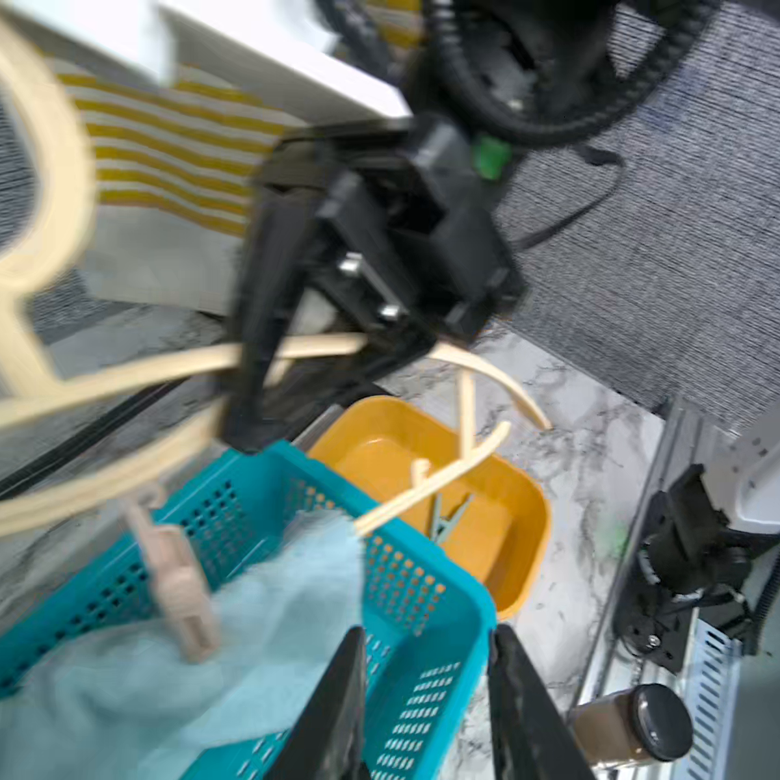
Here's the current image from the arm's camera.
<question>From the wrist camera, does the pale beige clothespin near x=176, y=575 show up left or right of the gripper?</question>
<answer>left</answer>
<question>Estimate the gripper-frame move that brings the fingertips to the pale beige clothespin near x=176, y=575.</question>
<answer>left by 89 mm, then down by 37 mm, then forward by 51 mm</answer>
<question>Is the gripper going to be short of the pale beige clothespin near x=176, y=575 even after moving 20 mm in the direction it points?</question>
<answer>yep</answer>
